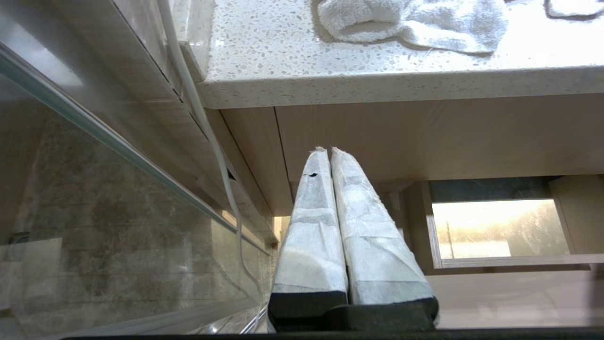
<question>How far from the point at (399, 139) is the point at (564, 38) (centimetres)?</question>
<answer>19.1 centimetres</answer>
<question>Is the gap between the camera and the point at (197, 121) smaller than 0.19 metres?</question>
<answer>no</answer>
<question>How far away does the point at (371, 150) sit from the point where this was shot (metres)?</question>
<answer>0.443 metres</answer>
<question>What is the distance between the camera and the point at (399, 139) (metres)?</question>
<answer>0.409 metres</answer>
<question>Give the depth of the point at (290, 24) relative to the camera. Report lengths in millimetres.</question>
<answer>262 millimetres</answer>
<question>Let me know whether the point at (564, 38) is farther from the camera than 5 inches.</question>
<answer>yes</answer>
